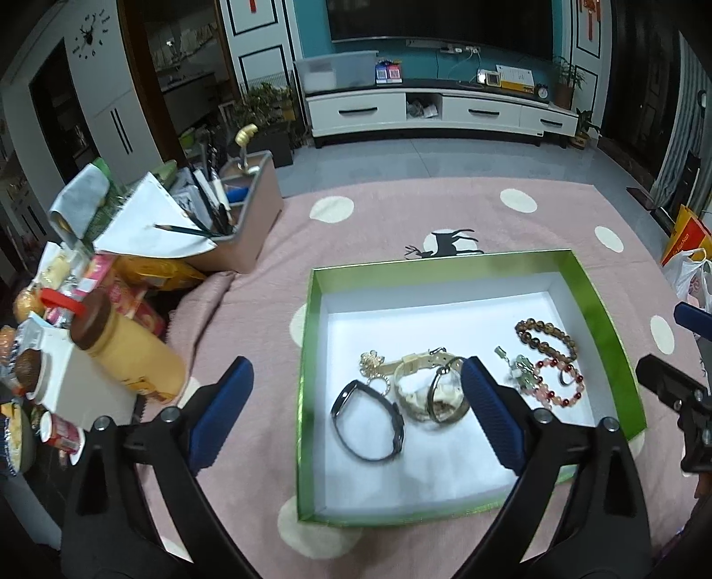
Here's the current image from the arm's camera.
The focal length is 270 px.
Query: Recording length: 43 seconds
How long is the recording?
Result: 43 seconds
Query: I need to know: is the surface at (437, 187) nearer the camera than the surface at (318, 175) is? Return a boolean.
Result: true
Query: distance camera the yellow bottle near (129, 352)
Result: 18.7 cm from the camera.
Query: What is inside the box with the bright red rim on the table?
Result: The box's rim is green, not red, and it holds bracelets and other wrist accessories.
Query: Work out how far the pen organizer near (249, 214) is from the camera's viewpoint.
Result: 33.6 cm, roughly.
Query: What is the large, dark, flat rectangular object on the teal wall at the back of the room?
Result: It is a television.
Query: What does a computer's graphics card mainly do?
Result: It processes and renders the images that are shown on the screen.
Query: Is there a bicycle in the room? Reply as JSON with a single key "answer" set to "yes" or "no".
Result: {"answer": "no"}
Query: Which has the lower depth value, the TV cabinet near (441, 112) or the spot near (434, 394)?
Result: It's the spot near (434, 394).
